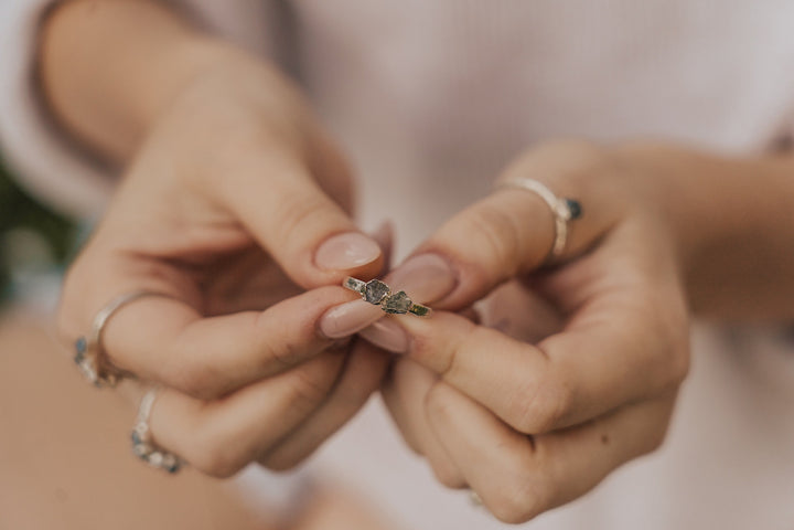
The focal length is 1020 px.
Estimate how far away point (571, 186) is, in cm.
20.9
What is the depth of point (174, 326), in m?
0.196
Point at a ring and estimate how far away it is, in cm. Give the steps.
Position in the image: (94, 345)
Endpoints: (88, 381), (128, 293)
Span in the image = sqrt((128 - 88)^2 + (381 - 293)^2) = 97 px
True span: about 2.0 cm
Depth = focal length * true span / span in the image = 1020 * 2.0 / 97 = 21.0 cm
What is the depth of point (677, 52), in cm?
26.3
